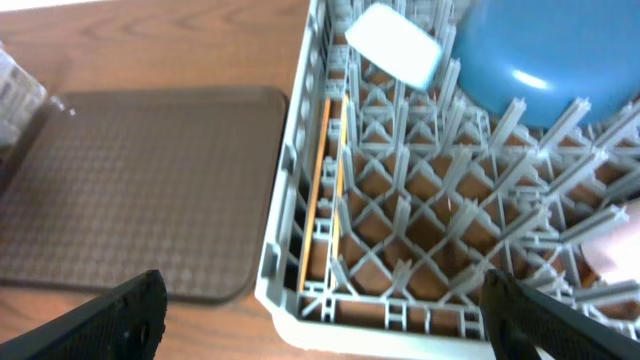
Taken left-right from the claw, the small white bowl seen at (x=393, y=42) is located 0.077 meters right.
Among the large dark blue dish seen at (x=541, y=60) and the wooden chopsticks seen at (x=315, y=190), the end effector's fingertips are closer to the wooden chopsticks.
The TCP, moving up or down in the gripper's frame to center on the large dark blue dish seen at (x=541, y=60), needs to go 0.046 meters up.
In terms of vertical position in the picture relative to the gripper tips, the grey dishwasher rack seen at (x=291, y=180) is further up.
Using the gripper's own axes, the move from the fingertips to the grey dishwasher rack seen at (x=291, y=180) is 0.026 meters left, 0.059 meters down and 0.208 meters forward.
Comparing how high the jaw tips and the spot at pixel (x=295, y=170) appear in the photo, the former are lower.
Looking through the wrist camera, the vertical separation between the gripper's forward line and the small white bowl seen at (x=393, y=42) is 0.060 meters up.
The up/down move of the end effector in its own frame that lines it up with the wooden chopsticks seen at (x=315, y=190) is 0.093 meters down.
